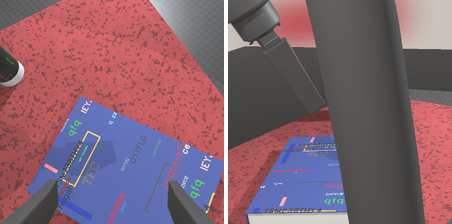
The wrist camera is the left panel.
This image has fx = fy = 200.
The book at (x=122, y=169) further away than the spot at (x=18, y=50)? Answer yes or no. No
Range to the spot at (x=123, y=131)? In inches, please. 10.3 inches
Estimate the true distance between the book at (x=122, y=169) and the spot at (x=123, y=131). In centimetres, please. 4.8 centimetres
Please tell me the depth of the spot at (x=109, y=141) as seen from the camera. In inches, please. 10.2 inches
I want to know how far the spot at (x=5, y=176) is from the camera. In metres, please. 0.284 metres
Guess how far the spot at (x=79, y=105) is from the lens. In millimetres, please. 279 millimetres
